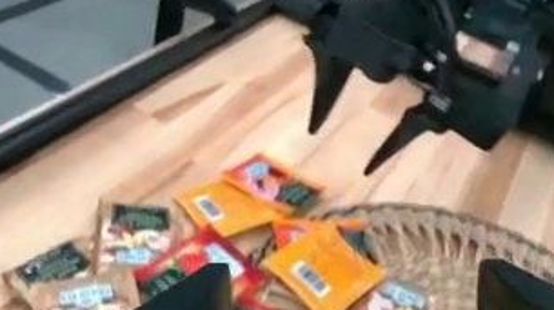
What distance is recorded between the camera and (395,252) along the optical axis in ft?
1.57

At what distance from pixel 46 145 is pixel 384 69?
29.3 centimetres

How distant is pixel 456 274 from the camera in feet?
1.56

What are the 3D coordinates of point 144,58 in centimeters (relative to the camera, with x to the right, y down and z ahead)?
(-13.5, -9.8, 61.4)

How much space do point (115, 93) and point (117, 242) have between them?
0.608ft

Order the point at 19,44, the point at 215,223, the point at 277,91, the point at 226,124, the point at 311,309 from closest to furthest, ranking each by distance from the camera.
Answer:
the point at 311,309 → the point at 215,223 → the point at 226,124 → the point at 277,91 → the point at 19,44

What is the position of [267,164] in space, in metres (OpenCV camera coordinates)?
(-0.008, 0.009, 0.541)

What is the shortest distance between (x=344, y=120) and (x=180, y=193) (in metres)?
0.22

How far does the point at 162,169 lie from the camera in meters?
0.51

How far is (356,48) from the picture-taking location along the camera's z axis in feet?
1.21

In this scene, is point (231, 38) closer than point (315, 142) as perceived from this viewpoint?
No

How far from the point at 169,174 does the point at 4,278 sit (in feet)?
0.52

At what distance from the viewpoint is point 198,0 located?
69.6 cm

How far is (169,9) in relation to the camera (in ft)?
2.35

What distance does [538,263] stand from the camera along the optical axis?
0.51 m

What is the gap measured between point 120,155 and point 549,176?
447 millimetres

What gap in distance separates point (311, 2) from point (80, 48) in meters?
1.56

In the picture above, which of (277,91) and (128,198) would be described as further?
(277,91)

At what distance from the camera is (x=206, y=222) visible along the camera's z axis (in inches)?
18.08

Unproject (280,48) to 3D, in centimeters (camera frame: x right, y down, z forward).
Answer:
(0.5, -12.9, 72.2)

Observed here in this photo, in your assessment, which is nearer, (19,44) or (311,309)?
(311,309)

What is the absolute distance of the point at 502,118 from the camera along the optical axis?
1.242ft

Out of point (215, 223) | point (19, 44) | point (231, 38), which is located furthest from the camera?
point (19, 44)
